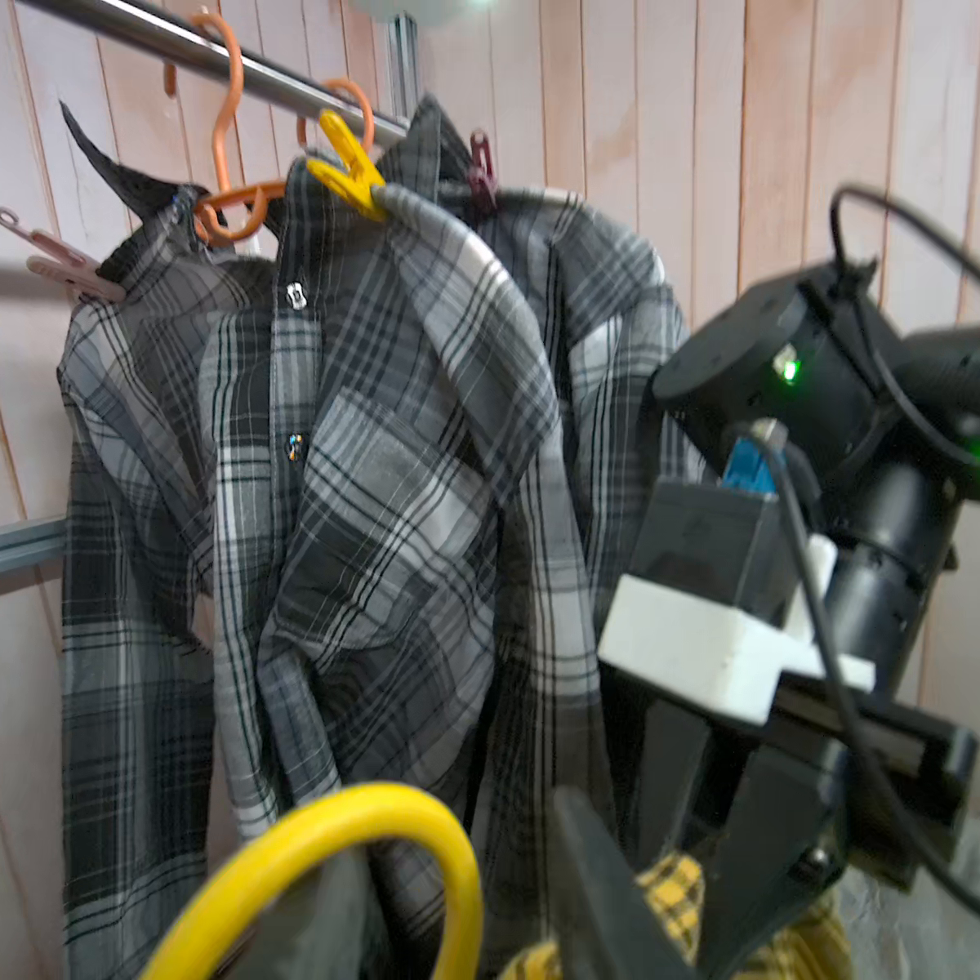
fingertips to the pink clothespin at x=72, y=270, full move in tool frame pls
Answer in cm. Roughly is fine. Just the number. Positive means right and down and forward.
(-25, -5, 32)
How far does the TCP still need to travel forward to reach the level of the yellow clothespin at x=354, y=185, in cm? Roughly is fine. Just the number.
24
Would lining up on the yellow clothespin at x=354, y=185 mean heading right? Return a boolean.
false
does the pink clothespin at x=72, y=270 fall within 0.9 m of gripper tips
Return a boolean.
true
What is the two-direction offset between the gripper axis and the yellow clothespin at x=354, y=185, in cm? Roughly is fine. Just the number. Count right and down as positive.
(-5, -10)
